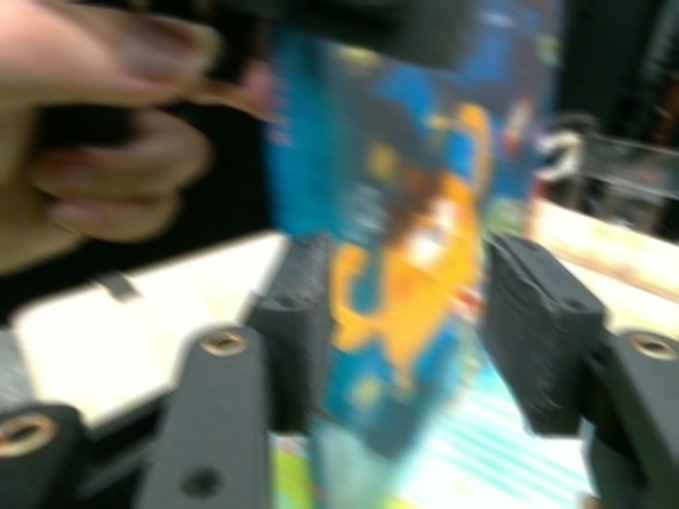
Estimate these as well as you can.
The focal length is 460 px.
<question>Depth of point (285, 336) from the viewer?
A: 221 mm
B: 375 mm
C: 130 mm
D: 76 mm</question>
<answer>D: 76 mm</answer>
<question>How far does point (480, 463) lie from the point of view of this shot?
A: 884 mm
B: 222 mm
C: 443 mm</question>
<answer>B: 222 mm</answer>
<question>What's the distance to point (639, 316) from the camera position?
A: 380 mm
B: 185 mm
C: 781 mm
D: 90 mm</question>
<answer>A: 380 mm</answer>
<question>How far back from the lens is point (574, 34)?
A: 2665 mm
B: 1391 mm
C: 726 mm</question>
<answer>B: 1391 mm</answer>
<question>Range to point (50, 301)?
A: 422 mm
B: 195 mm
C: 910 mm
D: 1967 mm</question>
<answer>A: 422 mm</answer>
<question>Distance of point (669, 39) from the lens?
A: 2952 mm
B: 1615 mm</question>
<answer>B: 1615 mm</answer>
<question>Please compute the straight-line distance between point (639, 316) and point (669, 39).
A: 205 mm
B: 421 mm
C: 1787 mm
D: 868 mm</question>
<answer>C: 1787 mm</answer>
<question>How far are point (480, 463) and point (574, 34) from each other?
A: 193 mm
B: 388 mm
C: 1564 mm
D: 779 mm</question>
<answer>C: 1564 mm</answer>
